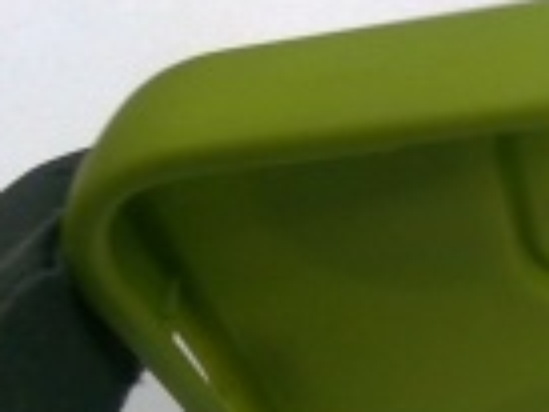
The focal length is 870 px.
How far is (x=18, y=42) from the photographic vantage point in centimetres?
29.5

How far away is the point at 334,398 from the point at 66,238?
3.5 cm

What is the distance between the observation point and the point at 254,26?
30.8 cm

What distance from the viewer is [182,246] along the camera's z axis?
0.080 m

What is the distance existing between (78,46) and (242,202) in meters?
0.234

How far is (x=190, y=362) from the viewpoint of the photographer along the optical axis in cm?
8.3

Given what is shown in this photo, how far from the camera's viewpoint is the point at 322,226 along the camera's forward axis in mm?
78

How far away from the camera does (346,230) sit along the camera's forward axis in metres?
0.078

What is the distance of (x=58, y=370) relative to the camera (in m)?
0.078

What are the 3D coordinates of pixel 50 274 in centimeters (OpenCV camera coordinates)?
(-1.7, 0.5, 7.6)

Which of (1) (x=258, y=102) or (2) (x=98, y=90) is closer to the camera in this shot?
(1) (x=258, y=102)

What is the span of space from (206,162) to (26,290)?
0.018 m

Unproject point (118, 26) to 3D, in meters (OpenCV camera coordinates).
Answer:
(-0.050, -0.061, 0.304)

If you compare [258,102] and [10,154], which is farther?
[10,154]

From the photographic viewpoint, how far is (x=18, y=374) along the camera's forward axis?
73mm

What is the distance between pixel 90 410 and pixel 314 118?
35 millimetres

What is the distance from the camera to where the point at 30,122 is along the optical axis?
0.276m

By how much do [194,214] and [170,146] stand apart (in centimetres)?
1.2

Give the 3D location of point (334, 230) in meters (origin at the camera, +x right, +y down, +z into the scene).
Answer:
(0.006, 0.002, 0.078)

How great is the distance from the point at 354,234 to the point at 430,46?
21 millimetres
